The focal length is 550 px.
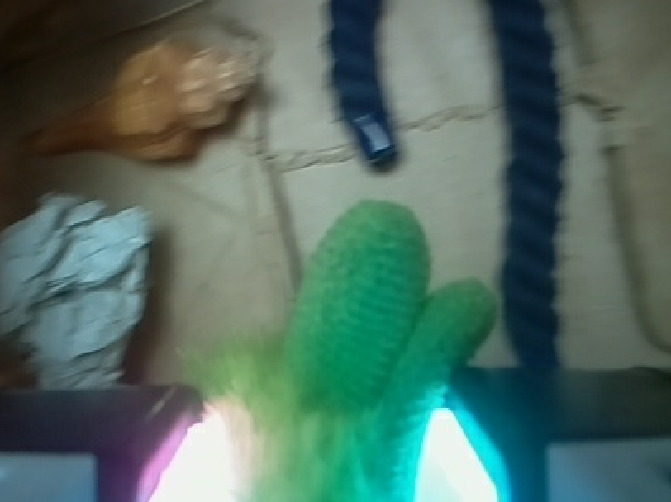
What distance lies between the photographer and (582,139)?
17.2 centimetres

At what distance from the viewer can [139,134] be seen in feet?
0.545

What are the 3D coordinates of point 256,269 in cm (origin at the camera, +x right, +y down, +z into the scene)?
(-2.6, 0.6, 18.0)

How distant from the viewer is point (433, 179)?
0.587 feet

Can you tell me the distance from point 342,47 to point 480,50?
0.149 ft

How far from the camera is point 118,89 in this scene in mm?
164

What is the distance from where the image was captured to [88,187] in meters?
0.187

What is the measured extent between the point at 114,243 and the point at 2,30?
0.099 m

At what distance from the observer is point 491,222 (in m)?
0.177

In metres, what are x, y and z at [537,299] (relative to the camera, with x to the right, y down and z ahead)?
(0.061, 0.015, 0.167)

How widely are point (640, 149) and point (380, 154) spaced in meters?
0.080

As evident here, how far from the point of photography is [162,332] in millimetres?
181

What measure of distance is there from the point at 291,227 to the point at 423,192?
0.045m

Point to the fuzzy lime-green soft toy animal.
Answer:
(366,322)

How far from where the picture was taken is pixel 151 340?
182 millimetres
